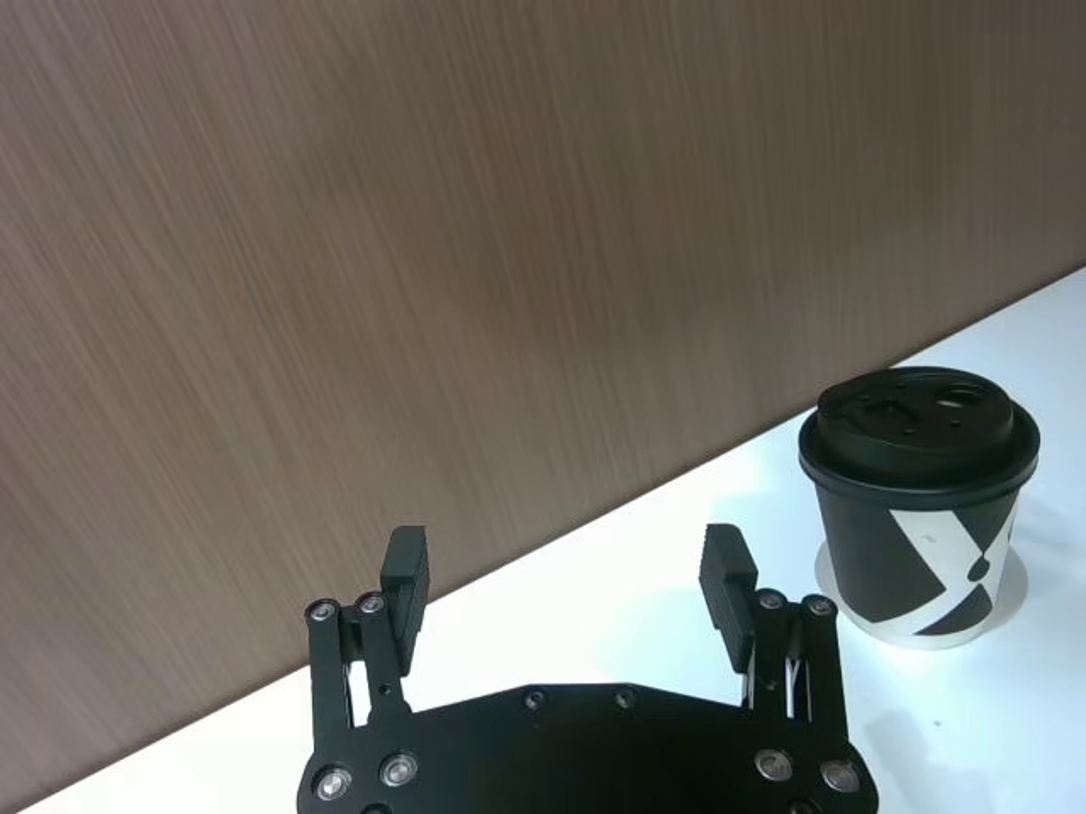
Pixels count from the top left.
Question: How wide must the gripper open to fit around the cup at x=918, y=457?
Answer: 83 millimeters.

